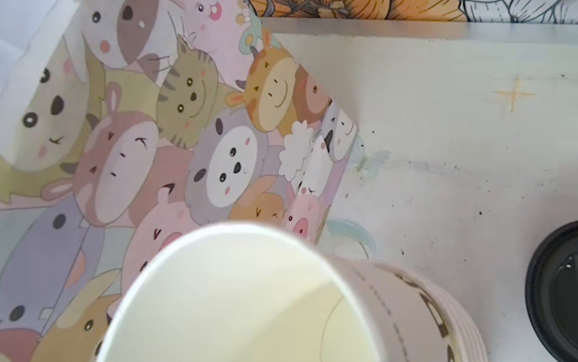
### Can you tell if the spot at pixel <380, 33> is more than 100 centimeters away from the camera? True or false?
False

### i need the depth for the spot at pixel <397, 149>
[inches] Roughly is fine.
Approx. 16 inches

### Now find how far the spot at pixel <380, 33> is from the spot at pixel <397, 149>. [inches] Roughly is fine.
Approx. 5 inches

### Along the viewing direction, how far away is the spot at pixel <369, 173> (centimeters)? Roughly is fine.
Approx. 42 centimeters

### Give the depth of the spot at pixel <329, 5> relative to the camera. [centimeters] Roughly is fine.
Approx. 50 centimeters

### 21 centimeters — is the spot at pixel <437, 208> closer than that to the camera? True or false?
False

